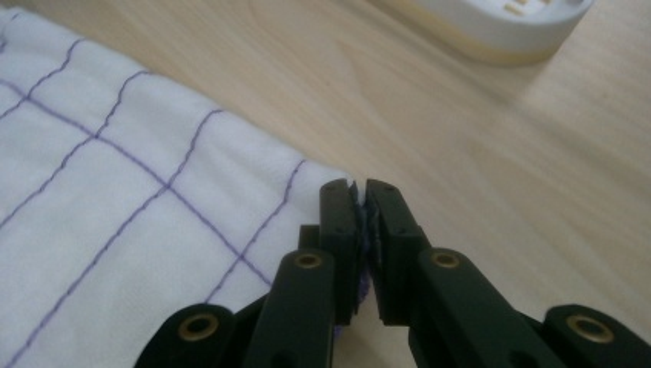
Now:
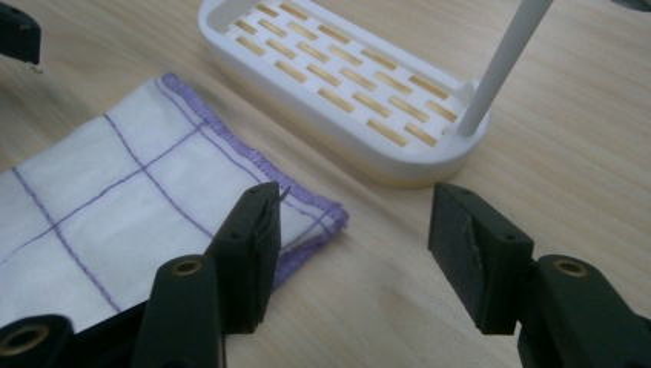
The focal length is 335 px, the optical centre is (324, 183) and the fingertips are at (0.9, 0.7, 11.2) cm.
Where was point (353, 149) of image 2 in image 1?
[448, 13]
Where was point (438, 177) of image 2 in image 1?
[543, 49]
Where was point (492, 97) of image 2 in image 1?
out of view
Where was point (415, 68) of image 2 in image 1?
out of view
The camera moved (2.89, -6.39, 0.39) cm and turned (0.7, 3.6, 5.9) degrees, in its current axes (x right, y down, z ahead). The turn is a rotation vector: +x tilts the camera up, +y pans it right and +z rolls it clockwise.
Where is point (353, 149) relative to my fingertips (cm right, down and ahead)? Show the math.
Same point in image 1: (448, 13)
Lens distortion: small
With the camera's turn undone = (448, 13) rotated by (-0.7, -3.6, -5.9) degrees = (407, 11)
Shift in y = 11 - 149 = -138 px
Pixels from centre = 11 - 183 = -172 px
Depth = (focal length × move down - pixels from centre × move ahead) / shift = (335 × (-6.39) - (-172) × 0.39) / (-138) = (-2140.65 - (-67.08)) / (-138) = -2073.57 / (-138) = 15.0 cm
Right of the camera = (x - centre x) × depth / focal length = (353 - 324) × 15.0 / 335 = 1.3 cm
Down from the camera = (y - centre y) × depth / focal length = (149 - 183) × 15.0 / 335 = -1.5 cm
From the fingertips = (right, down, depth) - fingertips = (1.3, -1.5, 15.0) - (0.9, 0.7, 11.2) = (0.4, -2.2, 3.8) cm
Between the fingers? no
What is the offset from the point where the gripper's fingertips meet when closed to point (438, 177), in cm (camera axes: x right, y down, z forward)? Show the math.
Same point in image 1: (543, 49)
Lens distortion: small
With the camera's turn undone = (543, 49) rotated by (-0.7, -3.6, -5.9) degrees = (499, 39)
Shift in y = 39 - 177 = -138 px
Pixels from centre = 39 - 183 = -144 px
Depth = (focal length × move down - pixels from centre × move ahead) / shift = (335 × (-6.39) - (-144) × 0.39) / (-138) = (-2140.65 - (-56.16)) / (-138) = -2084.49 / (-138) = 15.1 cm
Right of the camera = (x - centre x) × depth / focal length = (438 - 324) × 15.1 / 335 = 5.1 cm
Down from the camera = (y - centre y) × depth / focal length = (177 - 183) × 15.1 / 335 = -0.3 cm
From the fingertips = (right, down, depth) - fingertips = (5.1, -0.3, 15.1) - (0.9, 0.7, 11.2) = (4.2, -1.0, 3.9) cm
Between the fingers? no
